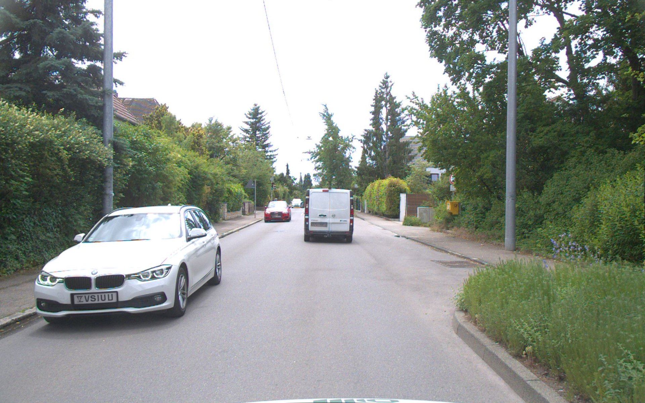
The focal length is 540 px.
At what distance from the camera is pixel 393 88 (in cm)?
6468

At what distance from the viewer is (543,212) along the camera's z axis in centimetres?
1617

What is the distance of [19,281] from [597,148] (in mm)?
16714

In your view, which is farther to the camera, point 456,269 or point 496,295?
point 456,269

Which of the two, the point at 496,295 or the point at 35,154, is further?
the point at 35,154

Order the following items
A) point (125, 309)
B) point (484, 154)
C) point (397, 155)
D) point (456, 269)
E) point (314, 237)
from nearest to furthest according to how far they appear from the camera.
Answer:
point (125, 309)
point (456, 269)
point (314, 237)
point (484, 154)
point (397, 155)

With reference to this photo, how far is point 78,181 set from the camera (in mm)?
13562

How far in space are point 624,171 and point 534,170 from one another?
4.22 m

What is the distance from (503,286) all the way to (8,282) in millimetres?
8730

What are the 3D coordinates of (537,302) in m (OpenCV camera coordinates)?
(1.92, 0.91, 4.96)

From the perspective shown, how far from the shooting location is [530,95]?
69.0ft

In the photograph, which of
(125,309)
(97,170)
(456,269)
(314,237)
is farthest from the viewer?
(314,237)

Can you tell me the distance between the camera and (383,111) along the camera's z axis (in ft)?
215

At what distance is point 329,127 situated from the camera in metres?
58.5

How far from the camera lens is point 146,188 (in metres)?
18.4

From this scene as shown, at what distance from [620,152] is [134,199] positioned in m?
16.7

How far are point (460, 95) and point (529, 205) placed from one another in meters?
7.79

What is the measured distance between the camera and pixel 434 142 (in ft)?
74.9

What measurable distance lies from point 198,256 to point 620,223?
8.50m

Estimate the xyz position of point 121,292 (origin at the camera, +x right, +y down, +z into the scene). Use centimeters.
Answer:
(-273, 119, 718)

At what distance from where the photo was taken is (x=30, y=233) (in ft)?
37.7

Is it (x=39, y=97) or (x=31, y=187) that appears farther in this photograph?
(x=39, y=97)

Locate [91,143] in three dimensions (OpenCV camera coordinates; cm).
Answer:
(-570, -127, 1311)
